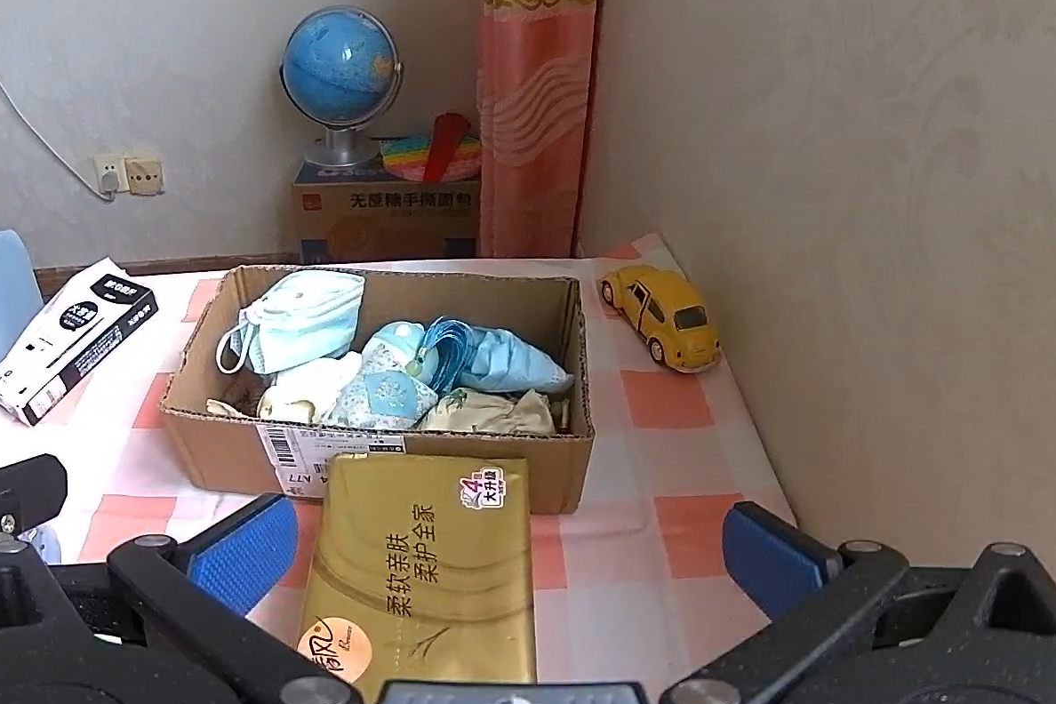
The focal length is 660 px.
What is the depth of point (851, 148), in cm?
30.2
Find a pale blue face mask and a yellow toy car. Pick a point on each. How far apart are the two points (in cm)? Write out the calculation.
Pale blue face mask: pixel (305, 316), depth ≈ 36.5 cm
Yellow toy car: pixel (660, 304), depth ≈ 45.8 cm
Gap across the image ≈ 22.3 cm
Depth gap = 45.8 − 36.5 = 9.3 cm
Straight-line distance = √(gap across the image² + depth gap²) = √(22.3² + 9.3²) = 24.2 cm
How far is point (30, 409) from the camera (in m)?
0.38
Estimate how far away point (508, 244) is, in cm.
98.9
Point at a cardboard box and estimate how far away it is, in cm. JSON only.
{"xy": [226, 452], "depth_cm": 32.7}
